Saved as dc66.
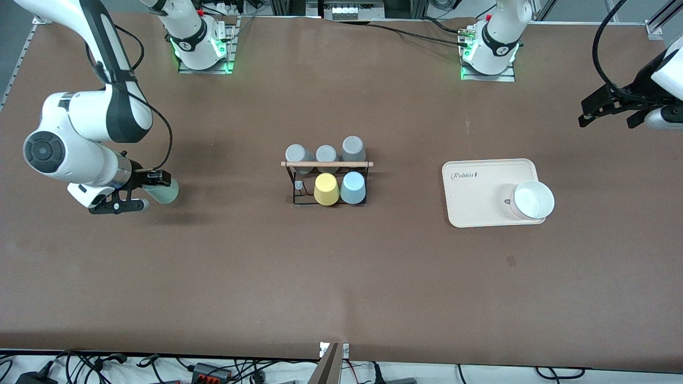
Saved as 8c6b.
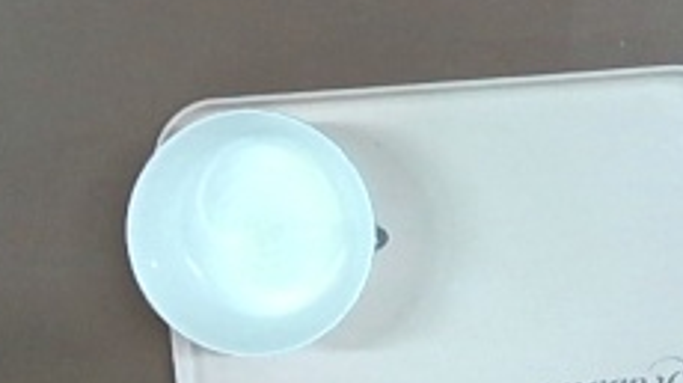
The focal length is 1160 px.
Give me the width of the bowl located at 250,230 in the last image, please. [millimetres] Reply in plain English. From the image, the width of the bowl located at 250,230 in the last image is estimated at 121 millimeters.
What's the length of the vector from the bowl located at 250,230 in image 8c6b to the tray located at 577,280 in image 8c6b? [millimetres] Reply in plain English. The vector from the bowl located at 250,230 in image 8c6b to the tray located at 577,280 in image 8c6b has a length of 174 millimeters.
